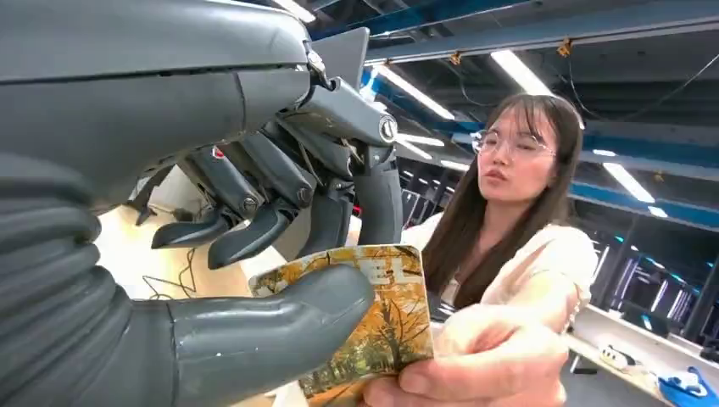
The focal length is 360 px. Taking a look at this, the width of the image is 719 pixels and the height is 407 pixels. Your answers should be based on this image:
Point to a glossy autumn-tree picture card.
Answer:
(374, 326)

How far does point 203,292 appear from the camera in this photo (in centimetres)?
79.5
